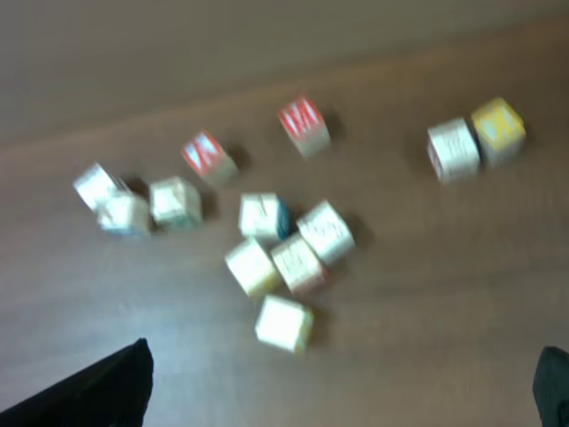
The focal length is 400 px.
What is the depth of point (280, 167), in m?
0.369
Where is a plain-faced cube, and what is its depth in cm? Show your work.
Location: (324, 228)
Edge pixels: (310, 212), (343, 254)
Size in pixels = √((343 − 310)² + (254 − 212)²) = 53 px
True size ≈ 4.3 cm
Depth = focal length × true size / size in pixels = 400 × 4.3 / 53 = 32.5 cm
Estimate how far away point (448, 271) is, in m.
0.314
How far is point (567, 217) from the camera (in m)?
0.313
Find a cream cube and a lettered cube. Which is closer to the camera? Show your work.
Cream cube: at (282, 329), depth ≈ 28.8 cm
Lettered cube: at (299, 115), depth ≈ 34.8 cm
Compare the depths: 28.8 < 34.8
Answer: cream cube
